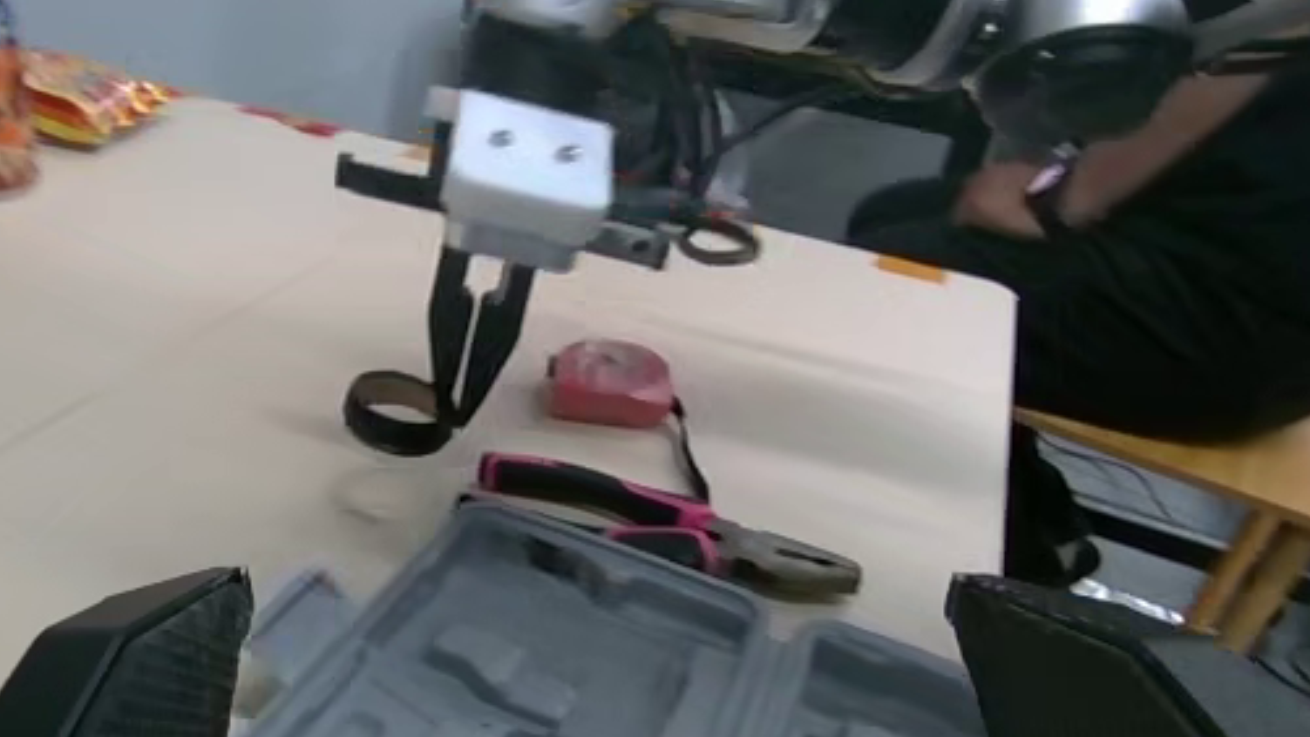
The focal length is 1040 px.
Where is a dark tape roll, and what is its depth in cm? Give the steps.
Position in the image: (406, 437)
Edge pixels: (398, 372), (398, 453)
Span in the image = 453 − 372 = 81 px
Actual span ≈ 3.5 cm
Distance = focal length × actual span / span in the image = 1040 × 3.5 / 81 = 44.9 cm
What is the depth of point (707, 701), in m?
0.32
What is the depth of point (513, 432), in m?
0.47
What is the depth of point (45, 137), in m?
0.74
